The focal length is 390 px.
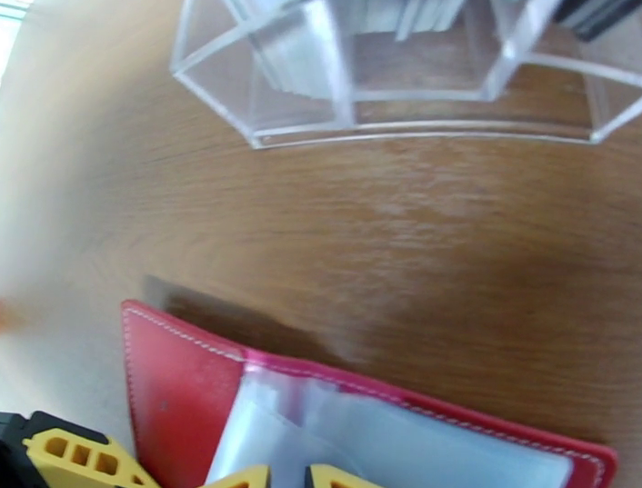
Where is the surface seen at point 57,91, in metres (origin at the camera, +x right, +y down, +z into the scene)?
(-0.180, -0.112, 0.200)

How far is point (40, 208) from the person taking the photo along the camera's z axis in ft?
0.65

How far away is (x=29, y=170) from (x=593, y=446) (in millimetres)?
338

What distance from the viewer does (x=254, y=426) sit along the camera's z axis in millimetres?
99

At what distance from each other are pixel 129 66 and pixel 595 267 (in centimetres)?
19.2

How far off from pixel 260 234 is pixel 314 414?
0.168 ft

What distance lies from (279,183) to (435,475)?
0.09 metres

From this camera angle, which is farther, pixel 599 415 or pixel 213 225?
pixel 213 225

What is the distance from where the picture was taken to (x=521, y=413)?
0.07 metres

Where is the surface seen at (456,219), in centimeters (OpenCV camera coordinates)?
(3.1, -0.6, 8.2)

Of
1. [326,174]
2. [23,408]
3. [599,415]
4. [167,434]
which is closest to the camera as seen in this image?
[599,415]

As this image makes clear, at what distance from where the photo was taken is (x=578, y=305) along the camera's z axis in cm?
6.7

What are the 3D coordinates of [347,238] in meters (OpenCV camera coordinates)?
(0.007, -0.001, 0.095)

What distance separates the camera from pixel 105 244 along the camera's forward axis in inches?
5.89

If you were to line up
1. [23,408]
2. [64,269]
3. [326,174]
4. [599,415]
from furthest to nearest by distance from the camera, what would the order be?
1. [23,408]
2. [64,269]
3. [326,174]
4. [599,415]

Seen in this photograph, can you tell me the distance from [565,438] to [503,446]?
0.02 metres

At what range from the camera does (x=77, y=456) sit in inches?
4.13

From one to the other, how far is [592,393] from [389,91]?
0.09 meters

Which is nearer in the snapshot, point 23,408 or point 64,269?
point 64,269

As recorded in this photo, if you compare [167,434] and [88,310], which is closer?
[167,434]

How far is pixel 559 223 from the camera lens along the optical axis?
0.07m

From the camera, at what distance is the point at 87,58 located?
0.18 m

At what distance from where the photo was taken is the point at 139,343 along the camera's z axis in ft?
0.42
